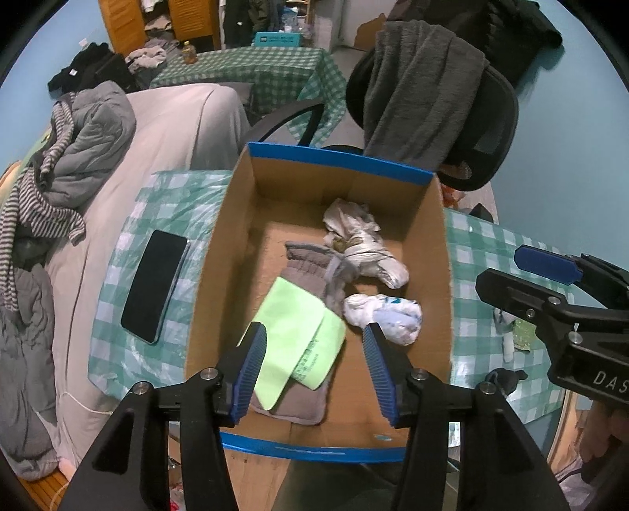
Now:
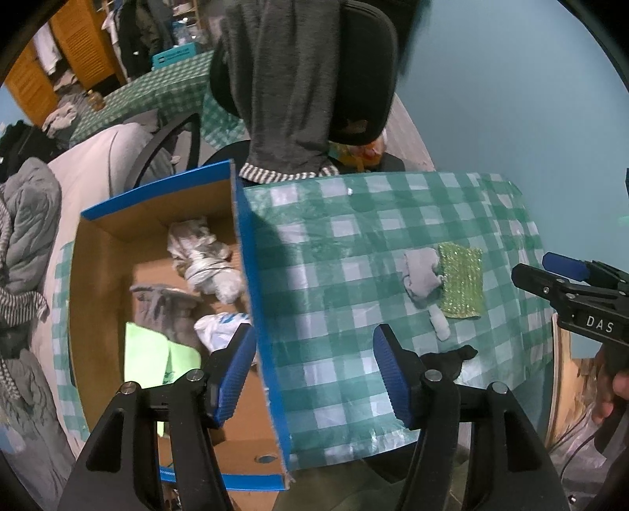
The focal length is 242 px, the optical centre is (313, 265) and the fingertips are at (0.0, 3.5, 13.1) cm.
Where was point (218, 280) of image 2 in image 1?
[386, 265]
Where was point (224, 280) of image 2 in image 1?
[393, 267]
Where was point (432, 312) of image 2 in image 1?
[506, 338]
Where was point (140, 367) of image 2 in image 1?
[282, 328]
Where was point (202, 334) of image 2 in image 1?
[355, 309]
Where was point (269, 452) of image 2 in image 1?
[386, 432]
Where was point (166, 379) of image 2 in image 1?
[309, 348]
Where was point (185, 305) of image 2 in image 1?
[348, 278]
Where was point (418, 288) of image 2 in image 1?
[508, 316]
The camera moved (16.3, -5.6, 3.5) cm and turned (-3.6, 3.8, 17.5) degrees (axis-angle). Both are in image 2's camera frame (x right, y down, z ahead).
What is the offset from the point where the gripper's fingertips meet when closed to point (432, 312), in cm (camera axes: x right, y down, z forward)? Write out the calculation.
Same point in image 1: (506, 338)
Lens distortion: too large to triangulate
Estimated depth ≈ 27.6 cm
Right of the camera ≈ 15.1 cm
Down from the camera ≈ 6.0 cm
Offset = (right, down, depth) - fingertips = (15.1, 6.0, 27.6) - (0.0, 3.5, 13.1) = (15.1, 2.5, 14.5) cm
Would the fingertips close on that exact spot? no
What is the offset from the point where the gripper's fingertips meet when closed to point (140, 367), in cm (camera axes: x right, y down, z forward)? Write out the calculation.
Same point in image 1: (282, 328)
Lens distortion: too large to triangulate
Estimated depth ≈ 20.3 cm
Right of the camera ≈ -19.6 cm
Down from the camera ≈ 11.6 cm
Offset = (right, down, depth) - fingertips = (-19.6, 11.6, 20.3) - (0.0, 3.5, 13.1) = (-19.6, 8.1, 7.2) cm
Would the fingertips close on that exact spot? no
